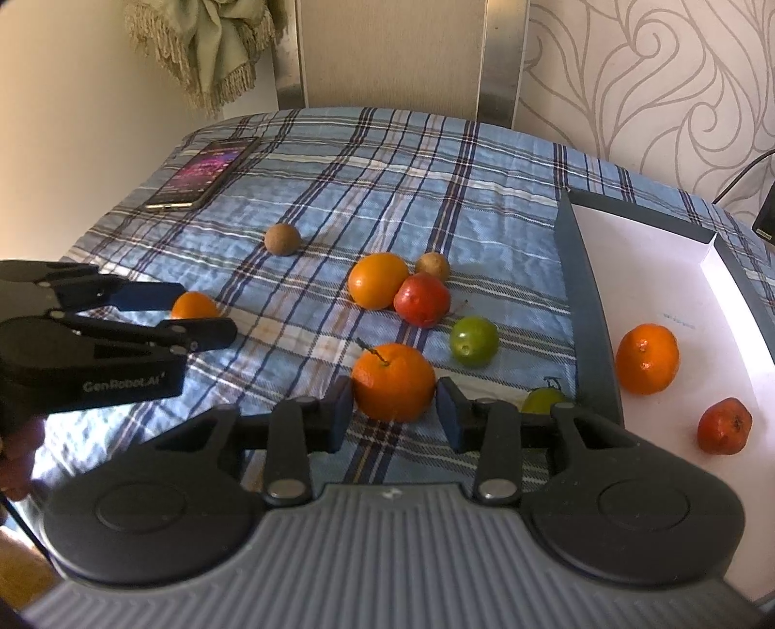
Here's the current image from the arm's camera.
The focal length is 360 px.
In this picture, the red fruit near (421, 302) is positioned, with respect to the orange near (647, 354), to the left.
The phone near (194, 184), compared to the red fruit near (421, 302), appears on the left side in the image.
Judged by distance to the camera, the orange near (647, 354) versus the phone near (194, 184) is closer.
